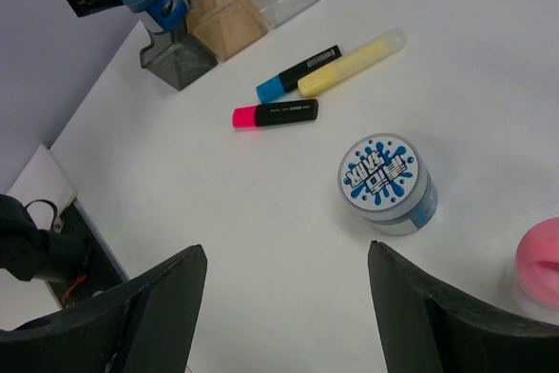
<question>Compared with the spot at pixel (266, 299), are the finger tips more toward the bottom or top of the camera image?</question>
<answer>top</answer>
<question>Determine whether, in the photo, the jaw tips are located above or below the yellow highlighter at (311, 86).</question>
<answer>below</answer>
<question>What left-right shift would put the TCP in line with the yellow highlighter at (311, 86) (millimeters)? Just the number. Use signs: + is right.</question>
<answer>19</answer>
